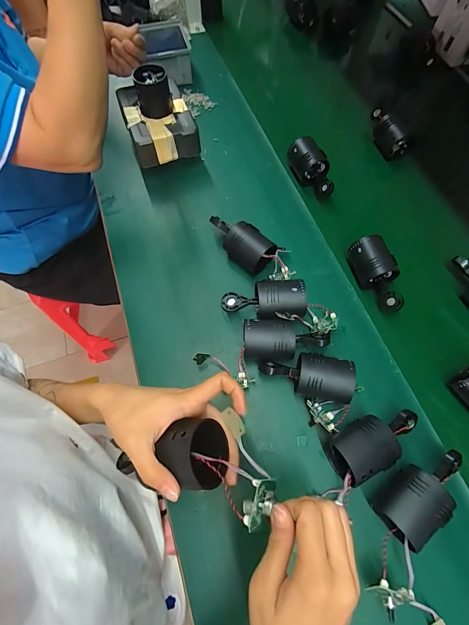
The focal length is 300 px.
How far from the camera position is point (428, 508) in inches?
12.07

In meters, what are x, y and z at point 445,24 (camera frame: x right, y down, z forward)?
(0.513, -0.701, 0.721)

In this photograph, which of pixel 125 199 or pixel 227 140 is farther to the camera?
pixel 227 140

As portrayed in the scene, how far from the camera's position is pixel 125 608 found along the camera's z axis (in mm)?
222

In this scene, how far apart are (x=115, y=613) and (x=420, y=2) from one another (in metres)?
1.478

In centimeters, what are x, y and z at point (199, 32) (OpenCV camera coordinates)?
(-9.3, -75.1, 79.4)

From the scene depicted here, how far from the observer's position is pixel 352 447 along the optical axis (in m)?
0.332

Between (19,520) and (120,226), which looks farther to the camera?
(120,226)

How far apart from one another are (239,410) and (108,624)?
0.549 feet

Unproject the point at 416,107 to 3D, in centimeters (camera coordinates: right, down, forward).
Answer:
(51.6, -58.0, 84.0)

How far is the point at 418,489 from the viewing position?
315mm

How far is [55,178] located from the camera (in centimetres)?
57.8

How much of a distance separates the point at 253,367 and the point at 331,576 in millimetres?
245

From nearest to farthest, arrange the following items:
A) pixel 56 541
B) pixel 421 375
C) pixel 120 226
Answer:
pixel 56 541 < pixel 421 375 < pixel 120 226

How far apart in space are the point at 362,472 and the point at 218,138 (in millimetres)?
622

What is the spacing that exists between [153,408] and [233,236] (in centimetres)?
27.7

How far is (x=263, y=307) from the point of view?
15.73 inches

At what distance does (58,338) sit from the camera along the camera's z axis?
1269 mm

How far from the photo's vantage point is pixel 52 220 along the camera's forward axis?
0.613 metres

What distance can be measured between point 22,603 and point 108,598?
5.9 cm

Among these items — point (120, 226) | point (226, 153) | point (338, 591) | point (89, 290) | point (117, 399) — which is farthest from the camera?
point (89, 290)

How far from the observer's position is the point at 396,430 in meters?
0.356

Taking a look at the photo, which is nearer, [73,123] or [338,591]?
[338,591]
